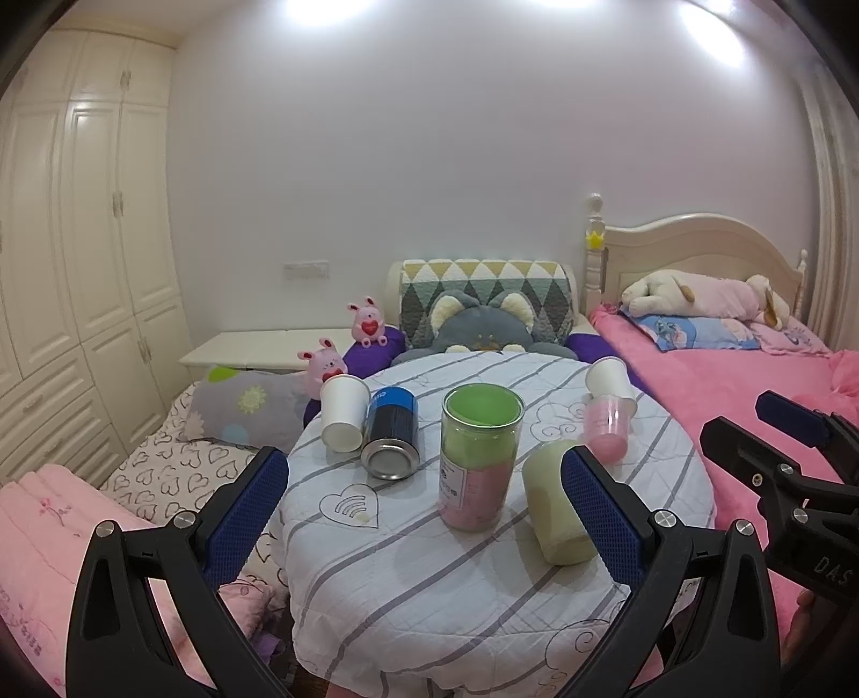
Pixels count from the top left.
The segment joining the pink cup at x=610, y=413 and the blue-and-black can at x=389, y=456 has a length of 262 mm.
The blue-and-black can at x=389, y=456 is roughly 58 mm across.
Relative to the camera, the pink cup at x=610, y=413 sits at a depth of 346 mm.
The camera is separated from the blue-and-black can at x=389, y=456 by 340 mm.
